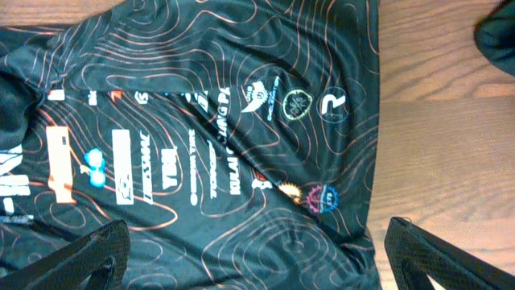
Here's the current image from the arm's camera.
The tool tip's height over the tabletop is 244 millimetres.
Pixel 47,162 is 0 millimetres above the tabletop.
